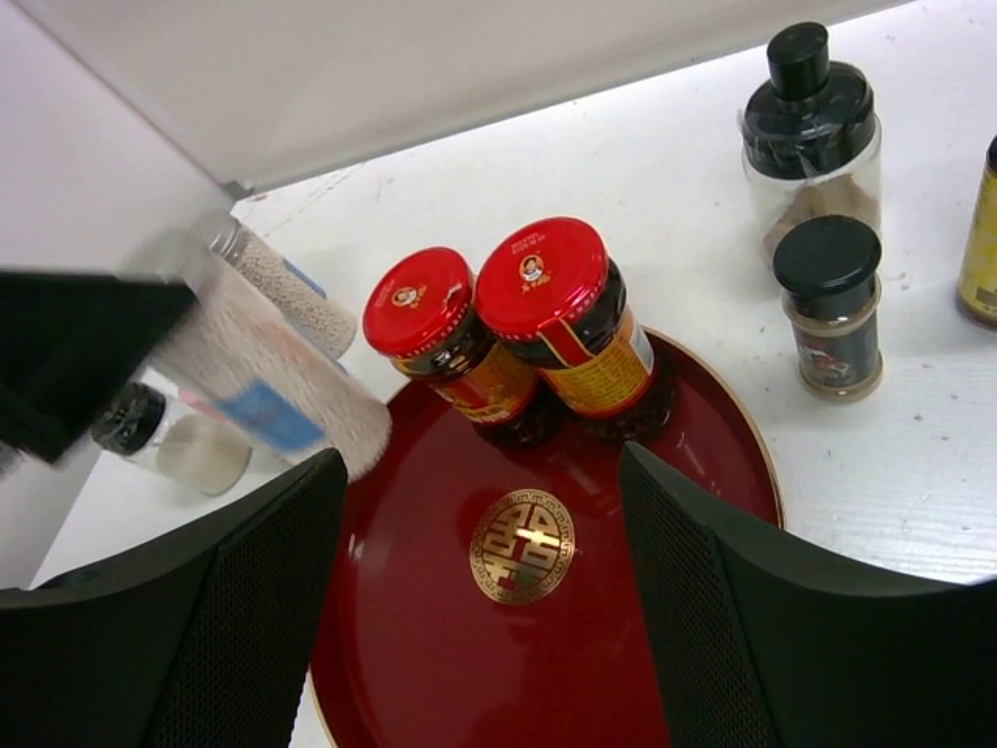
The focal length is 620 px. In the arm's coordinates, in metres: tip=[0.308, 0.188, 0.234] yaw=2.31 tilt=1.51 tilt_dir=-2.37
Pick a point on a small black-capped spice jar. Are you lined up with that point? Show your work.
Small black-capped spice jar: pixel (826, 264)
Where the gripper would land if lowered vertically: (704, 639)
Offset right in the image ≈ 0.100 m
Offset up in the image ≈ 0.113 m
Image right, in the arm's axes = (cos(yaw), sin(yaw)) = (cos(2.31), sin(2.31)) = (-0.674, 0.739)
Image up, in the arm's axes = (-sin(yaw), cos(yaw)) = (-0.739, -0.674)
Move = offset right · image right + offset up · image up = 0.100 · (-0.674, 0.739) + 0.113 · (-0.739, -0.674) = (-0.151, -0.002) m
Target = tip + move = (0.308, 0.188) + (-0.151, -0.002) = (0.157, 0.186) m
Length of the move = √((-0.151)² + (-0.002)²) = 0.151 m
Lined up (within 0.02 m)? 0.151 ≥ 0.02, so no
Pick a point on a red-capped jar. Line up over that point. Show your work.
Red-capped jar: pixel (424, 323)
Where the gripper would land if lowered vertically: (704, 639)
Offset right in the image ≈ -0.074 m
Offset up in the image ≈ 0.127 m
Image right, in the arm's axes = (cos(yaw), sin(yaw)) = (cos(2.31), sin(2.31)) = (-0.674, 0.739)
Image up, in the arm's axes = (-sin(yaw), cos(yaw)) = (-0.739, -0.674)
Move = offset right · image right + offset up · image up = -0.074 · (-0.674, 0.739) + 0.127 · (-0.739, -0.674) = (-0.044, -0.140) m
Target = tip + move = (0.308, 0.188) + (-0.044, -0.140) = (0.264, 0.048) m
Length of the move = √((-0.044)² + (-0.140)²) = 0.147 m
Lined up before the move (within 0.02 m)? 0.147 ≥ 0.02, so no
